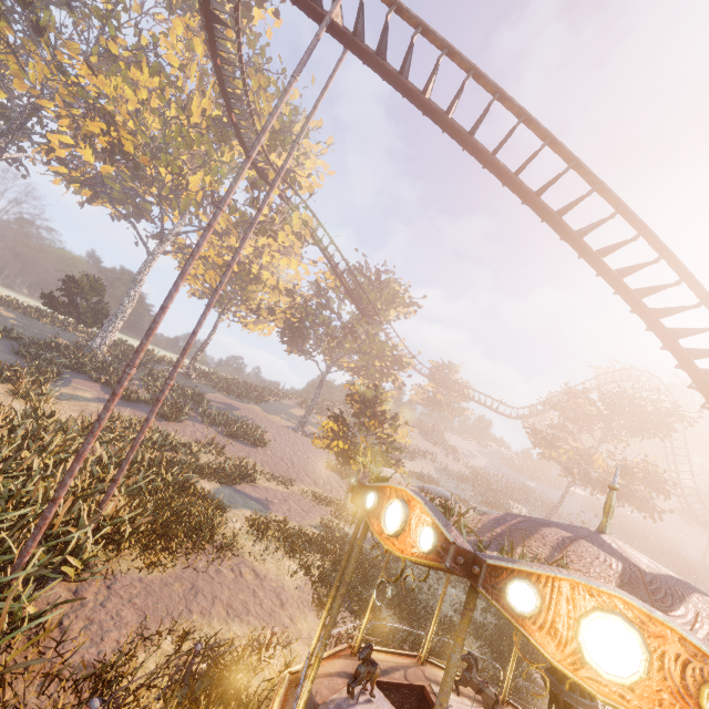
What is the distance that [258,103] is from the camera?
3066 centimetres

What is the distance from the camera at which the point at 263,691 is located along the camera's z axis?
6820mm

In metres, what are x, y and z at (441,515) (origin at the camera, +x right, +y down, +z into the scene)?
(0.88, 1.63, 3.59)

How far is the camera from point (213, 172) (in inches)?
1122

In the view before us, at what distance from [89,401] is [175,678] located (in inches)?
740

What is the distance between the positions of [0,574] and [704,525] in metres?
60.6

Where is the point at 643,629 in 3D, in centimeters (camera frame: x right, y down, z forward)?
(193, 184, 237)

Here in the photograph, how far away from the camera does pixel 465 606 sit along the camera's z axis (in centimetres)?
313

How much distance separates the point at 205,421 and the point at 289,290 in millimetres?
18798

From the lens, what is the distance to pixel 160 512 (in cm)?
1080

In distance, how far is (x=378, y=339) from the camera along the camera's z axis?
34.9 meters

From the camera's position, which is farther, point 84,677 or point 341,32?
point 341,32

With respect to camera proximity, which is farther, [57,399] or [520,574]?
[57,399]

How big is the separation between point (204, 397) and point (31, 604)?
94.3 feet

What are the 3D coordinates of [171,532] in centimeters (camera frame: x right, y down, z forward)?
(-504, 489, 975)

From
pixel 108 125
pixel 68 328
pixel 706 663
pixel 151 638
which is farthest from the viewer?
pixel 68 328

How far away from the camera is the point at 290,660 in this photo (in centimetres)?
800

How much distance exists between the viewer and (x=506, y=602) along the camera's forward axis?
9.13 feet

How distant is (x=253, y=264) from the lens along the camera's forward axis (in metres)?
40.8

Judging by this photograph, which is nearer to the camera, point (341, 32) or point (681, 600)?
point (681, 600)

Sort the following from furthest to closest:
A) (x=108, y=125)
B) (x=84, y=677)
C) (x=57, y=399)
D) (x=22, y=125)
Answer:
(x=22, y=125)
(x=108, y=125)
(x=57, y=399)
(x=84, y=677)

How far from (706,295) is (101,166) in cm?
3753

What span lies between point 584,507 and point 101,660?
58135mm
